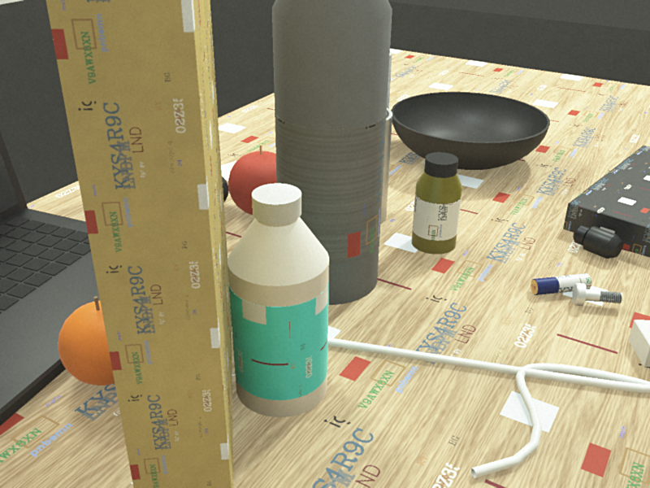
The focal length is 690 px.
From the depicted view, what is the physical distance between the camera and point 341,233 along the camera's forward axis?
550 mm

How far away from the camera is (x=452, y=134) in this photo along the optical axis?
0.921 metres

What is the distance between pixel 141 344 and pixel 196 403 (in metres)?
0.045

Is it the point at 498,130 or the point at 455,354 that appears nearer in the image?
the point at 455,354

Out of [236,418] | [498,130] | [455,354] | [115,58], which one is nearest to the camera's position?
[115,58]

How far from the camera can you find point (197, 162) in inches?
11.22

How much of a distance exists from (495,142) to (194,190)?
1.773 ft

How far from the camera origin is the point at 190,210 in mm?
295

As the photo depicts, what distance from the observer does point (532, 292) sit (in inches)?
23.65

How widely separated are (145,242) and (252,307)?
0.136 meters

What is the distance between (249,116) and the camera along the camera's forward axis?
100.2 cm

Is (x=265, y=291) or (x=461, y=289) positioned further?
(x=461, y=289)

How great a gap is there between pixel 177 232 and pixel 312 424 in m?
0.211

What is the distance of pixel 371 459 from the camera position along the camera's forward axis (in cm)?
43.4

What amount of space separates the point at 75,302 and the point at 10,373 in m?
0.091

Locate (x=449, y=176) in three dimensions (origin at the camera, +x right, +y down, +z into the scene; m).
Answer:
(0.113, -0.061, 0.629)

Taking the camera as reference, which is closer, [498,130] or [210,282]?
[210,282]

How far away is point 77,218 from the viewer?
71.7 centimetres

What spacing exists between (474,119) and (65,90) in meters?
0.737

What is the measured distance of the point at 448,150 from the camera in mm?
780

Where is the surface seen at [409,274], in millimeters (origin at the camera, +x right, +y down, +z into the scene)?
(76, 28, 627)

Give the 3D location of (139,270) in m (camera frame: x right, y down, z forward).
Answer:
(-0.082, 0.012, 0.306)

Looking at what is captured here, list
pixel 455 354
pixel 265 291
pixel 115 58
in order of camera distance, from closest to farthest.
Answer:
pixel 115 58 < pixel 265 291 < pixel 455 354
